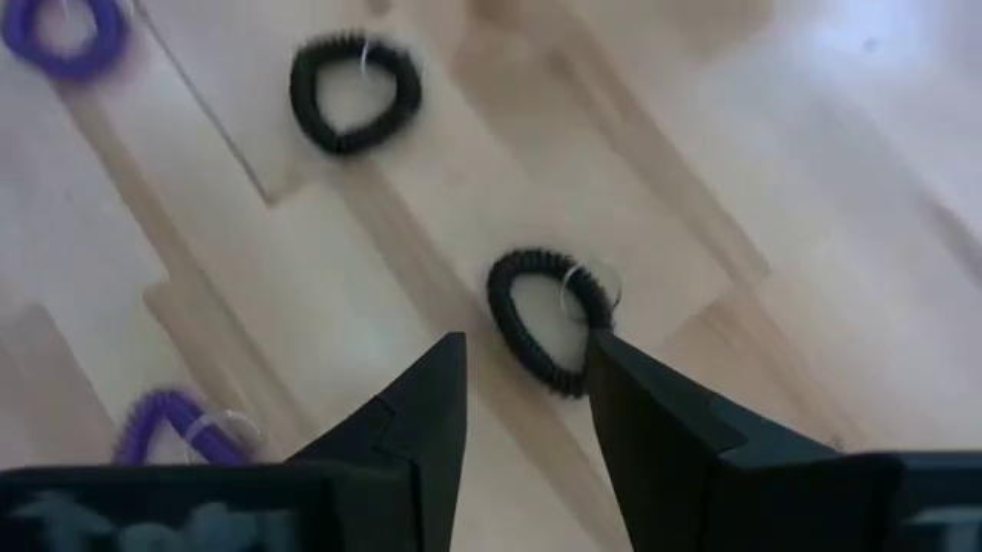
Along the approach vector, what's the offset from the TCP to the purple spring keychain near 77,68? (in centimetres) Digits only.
11.7
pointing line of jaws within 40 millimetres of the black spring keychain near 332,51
No
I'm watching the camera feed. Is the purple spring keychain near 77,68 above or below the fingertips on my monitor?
Above
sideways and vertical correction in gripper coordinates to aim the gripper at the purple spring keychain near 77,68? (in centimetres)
left by 17.5, up by 6.5
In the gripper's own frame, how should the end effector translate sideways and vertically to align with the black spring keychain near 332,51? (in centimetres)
left by 7.3, up by 7.0
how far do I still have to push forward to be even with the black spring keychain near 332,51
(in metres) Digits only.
0.120
